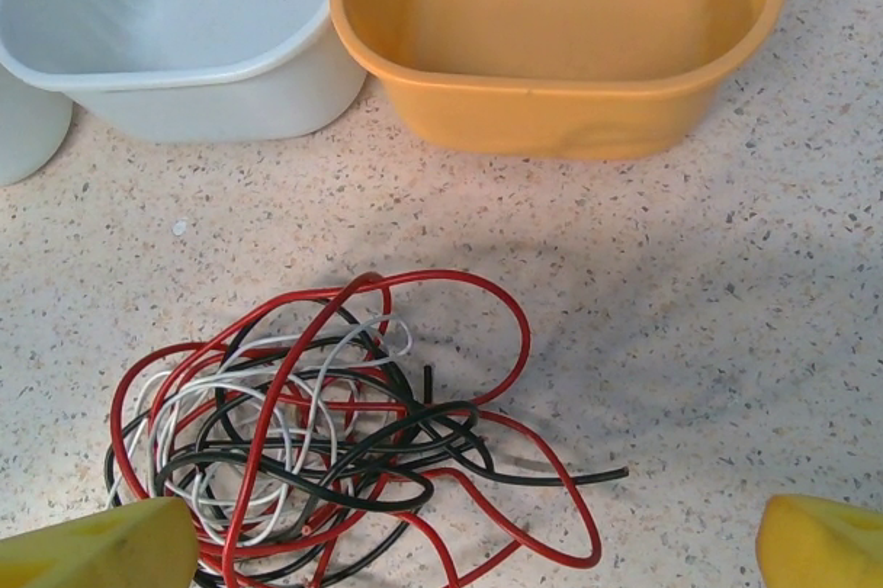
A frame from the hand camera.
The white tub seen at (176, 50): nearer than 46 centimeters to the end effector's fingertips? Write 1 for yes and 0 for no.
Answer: 1
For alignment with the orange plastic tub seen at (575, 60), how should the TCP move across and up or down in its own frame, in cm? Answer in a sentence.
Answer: Slide 4.9 centimeters to the right and 6.3 centimeters up.
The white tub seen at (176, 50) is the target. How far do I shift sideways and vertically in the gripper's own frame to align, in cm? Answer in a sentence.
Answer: In the end effector's frame, pointing the fingers straight at the white tub seen at (176, 50) calls for a shift of 16.0 centimeters to the left and 6.7 centimeters up.
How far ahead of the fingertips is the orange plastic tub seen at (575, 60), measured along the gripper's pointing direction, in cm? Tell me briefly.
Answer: 22.4 centimeters more.
